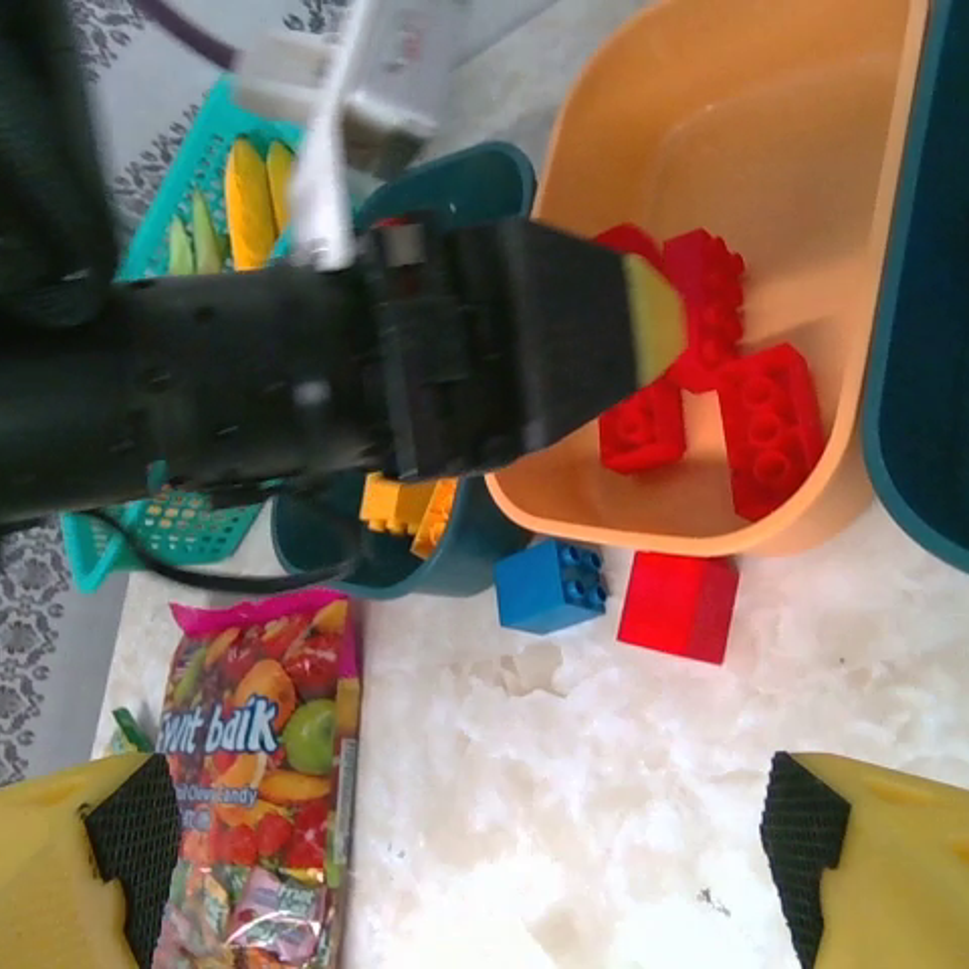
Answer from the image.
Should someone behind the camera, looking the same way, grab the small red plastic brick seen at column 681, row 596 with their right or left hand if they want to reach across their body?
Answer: Left
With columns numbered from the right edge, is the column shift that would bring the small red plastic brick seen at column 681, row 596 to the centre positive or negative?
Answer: Positive
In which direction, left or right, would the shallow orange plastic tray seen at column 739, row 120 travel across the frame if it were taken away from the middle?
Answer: Right
